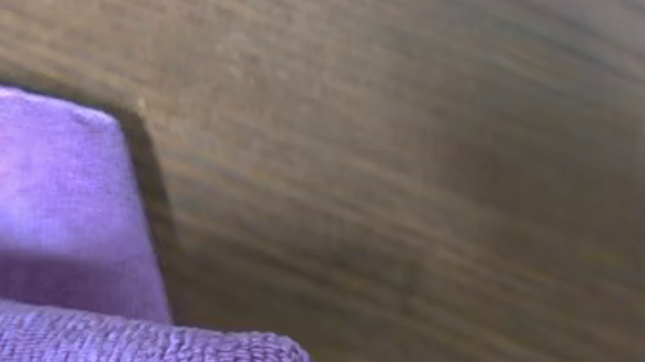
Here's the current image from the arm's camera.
Question: Please tell me the depth of the surface at (413, 181) as seen from the camera. [cm] Leave out the unit.
Answer: 20.8

Question: Can you tell me whether the surface at (218, 50) or the surface at (151, 334) is closer to the camera?
Answer: surface at (151, 334)

Question: So how far away from us is the surface at (216, 143) in this picture? [cm] Leave out the unit.
Answer: 19.7

Question: Along the viewing direction, how far away is the surface at (352, 231)? [cm] Leave out the unit.
Answer: 19.8

Question: What distance is the surface at (451, 204) from the camera at? [cm] Leave out the unit.
Answer: 20.9

Question: What's the as-the-crow-flies distance from the surface at (352, 231) to the surface at (605, 180)? [cm] Leave out the unit.
Answer: 9.3

Question: From this vantage point, how far off is the surface at (605, 180)? [cm] Leave out the unit.
Answer: 22.5

